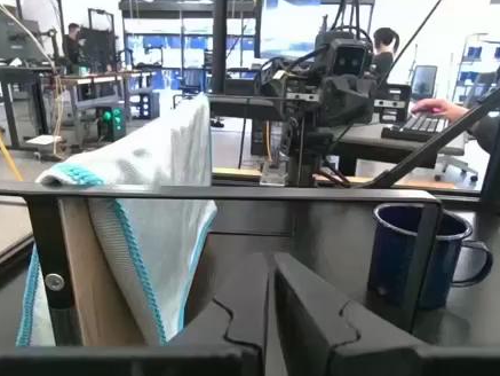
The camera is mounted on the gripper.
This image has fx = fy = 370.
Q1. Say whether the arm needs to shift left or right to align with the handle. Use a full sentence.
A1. To line up with the handle, the gripper must shift right.

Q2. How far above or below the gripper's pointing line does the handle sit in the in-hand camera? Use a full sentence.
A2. Relative to where the jaws point in the wrist view, the handle is 17.1 centimeters down.

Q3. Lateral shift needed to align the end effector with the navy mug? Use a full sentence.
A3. Measured left/right from the fingertips, the navy mug sits 18.4 centimeters right.

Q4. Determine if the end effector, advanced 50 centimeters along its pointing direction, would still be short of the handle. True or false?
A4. False.

